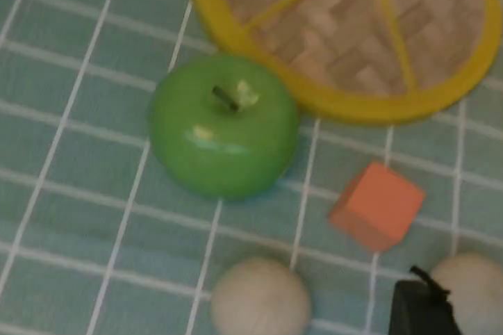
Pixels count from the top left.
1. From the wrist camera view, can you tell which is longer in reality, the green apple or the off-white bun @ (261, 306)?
The green apple
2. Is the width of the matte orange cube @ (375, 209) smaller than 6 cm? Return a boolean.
True
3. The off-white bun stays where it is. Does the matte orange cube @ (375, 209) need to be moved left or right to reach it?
Left
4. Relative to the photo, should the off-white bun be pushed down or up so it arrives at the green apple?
Up
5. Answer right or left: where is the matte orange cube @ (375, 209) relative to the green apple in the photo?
Right
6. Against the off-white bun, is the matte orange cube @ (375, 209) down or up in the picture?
Up
